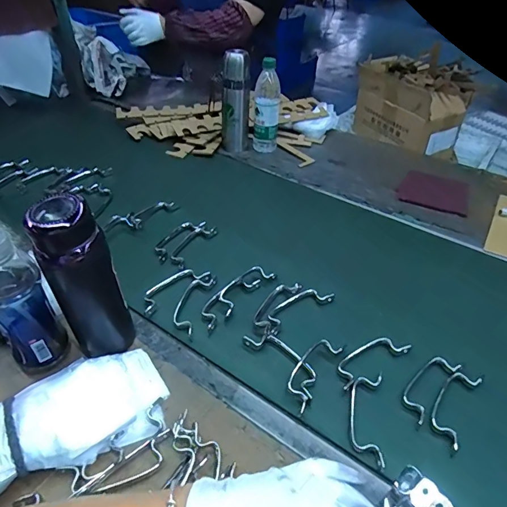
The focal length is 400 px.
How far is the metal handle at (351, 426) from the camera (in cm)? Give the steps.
Edge pixels: (378, 375), (381, 471)
Actual size ~ 12.0 cm
Size in the image = sqrt((381 - 378)**2 + (471 - 375)**2) = 96 px
Distance = focal length * actual size / size in the image = 400 * 12.0 / 96 = 50.0 cm
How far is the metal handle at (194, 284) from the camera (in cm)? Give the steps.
Edge pixels: (206, 271), (180, 330)
Actual size ~ 10.1 cm
Size in the image = sqrt((206 - 180)**2 + (330 - 271)**2) = 64 px
Distance = focal length * actual size / size in the image = 400 * 10.1 / 64 = 63.1 cm
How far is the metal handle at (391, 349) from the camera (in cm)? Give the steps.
Edge pixels: (343, 387), (412, 345)
Actual size ~ 11.4 cm
Size in the image = sqrt((412 - 343)**2 + (387 - 345)**2) = 81 px
Distance = focal length * actual size / size in the image = 400 * 11.4 / 81 = 56.3 cm
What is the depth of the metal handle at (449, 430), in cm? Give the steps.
Edge pixels: (480, 377), (453, 453)
Actual size ~ 10.5 cm
Size in the image = sqrt((480 - 453)**2 + (453 - 377)**2) = 81 px
Distance = focal length * actual size / size in the image = 400 * 10.5 / 81 = 51.9 cm
